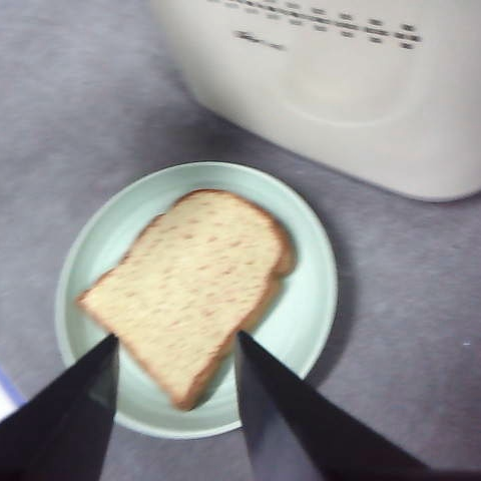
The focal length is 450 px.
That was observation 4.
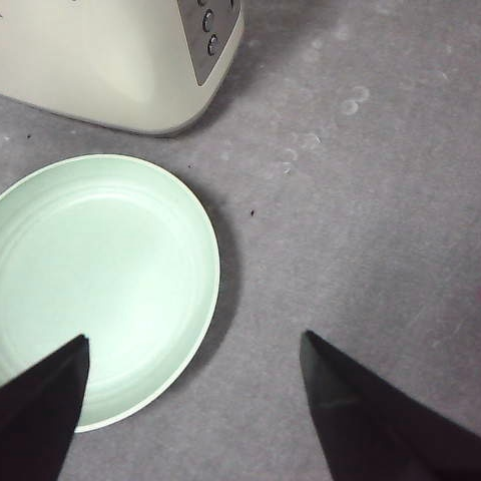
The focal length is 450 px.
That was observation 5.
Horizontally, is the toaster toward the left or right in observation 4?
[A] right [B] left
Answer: A
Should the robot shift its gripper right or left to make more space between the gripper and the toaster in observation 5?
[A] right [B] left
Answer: A
